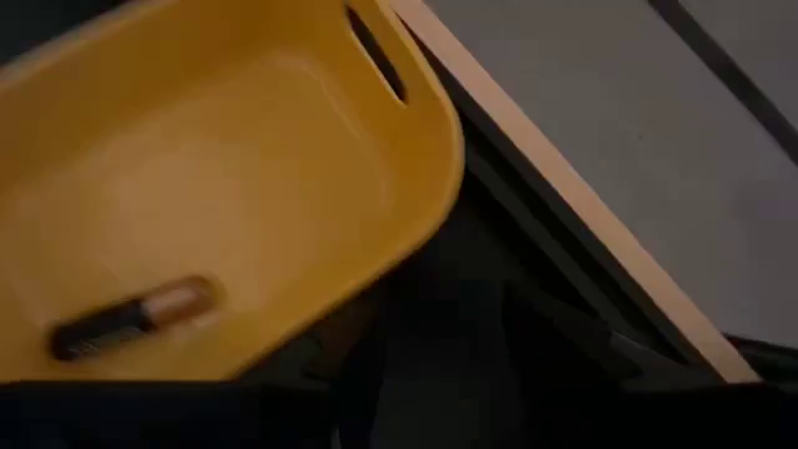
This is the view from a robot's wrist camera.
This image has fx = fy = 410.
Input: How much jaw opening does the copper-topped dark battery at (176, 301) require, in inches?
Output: 0.5 inches
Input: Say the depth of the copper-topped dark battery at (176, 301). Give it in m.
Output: 0.138 meters
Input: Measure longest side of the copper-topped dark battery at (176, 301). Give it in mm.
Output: 56 millimeters
